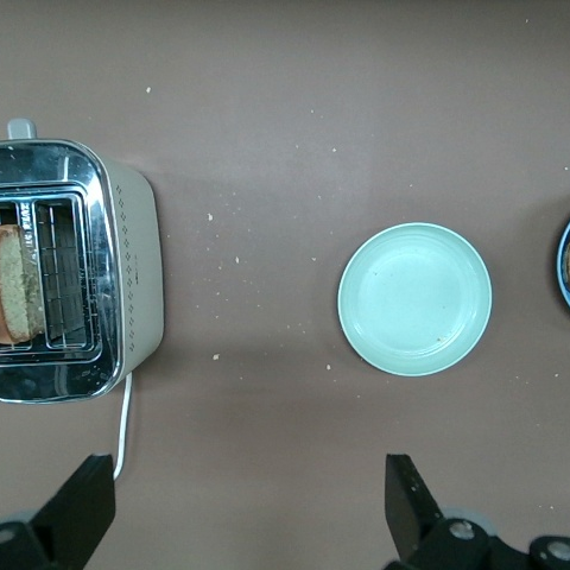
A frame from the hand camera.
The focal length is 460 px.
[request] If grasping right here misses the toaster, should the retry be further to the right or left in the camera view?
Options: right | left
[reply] left
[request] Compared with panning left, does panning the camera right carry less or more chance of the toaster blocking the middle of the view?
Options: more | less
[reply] less
